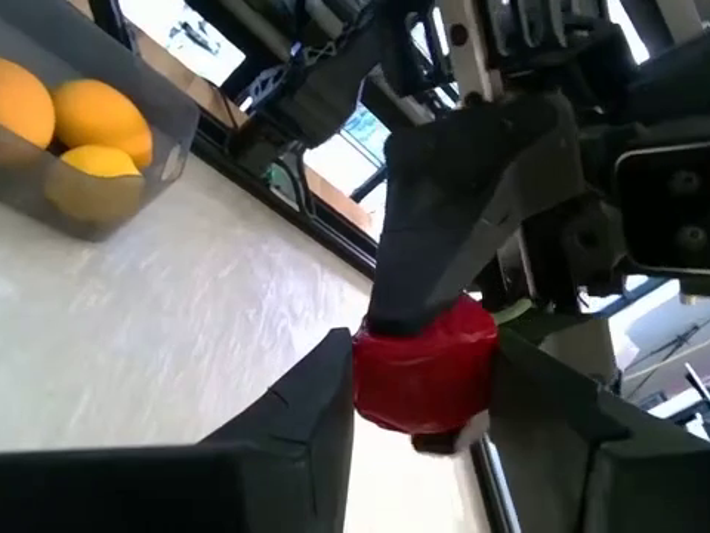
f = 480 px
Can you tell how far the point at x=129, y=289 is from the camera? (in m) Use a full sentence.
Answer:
In camera coordinates, the point at x=129, y=289 has a depth of 0.352 meters.
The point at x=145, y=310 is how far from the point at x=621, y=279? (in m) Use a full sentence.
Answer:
As the crow flies, the point at x=621, y=279 to the point at x=145, y=310 is 0.308 meters.
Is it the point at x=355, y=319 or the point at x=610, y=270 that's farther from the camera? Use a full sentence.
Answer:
Out of the point at x=355, y=319 and the point at x=610, y=270, the one further from the camera is the point at x=355, y=319.
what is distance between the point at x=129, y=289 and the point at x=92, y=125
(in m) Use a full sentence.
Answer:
The point at x=92, y=125 lies at a distance from the point at x=129, y=289 of about 0.123 meters.
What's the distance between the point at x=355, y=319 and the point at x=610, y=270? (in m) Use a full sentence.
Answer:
Measured in 3D, the distance from the point at x=355, y=319 to the point at x=610, y=270 is 0.411 meters.
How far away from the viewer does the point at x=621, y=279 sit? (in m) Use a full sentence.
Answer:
The point at x=621, y=279 has a depth from the camera of 0.169 meters.
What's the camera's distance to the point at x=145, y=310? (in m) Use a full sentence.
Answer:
The point at x=145, y=310 appears at a camera distance of 0.352 meters.
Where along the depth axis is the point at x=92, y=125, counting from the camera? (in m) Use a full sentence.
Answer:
From where the picture was taken, the point at x=92, y=125 is about 0.358 meters away.
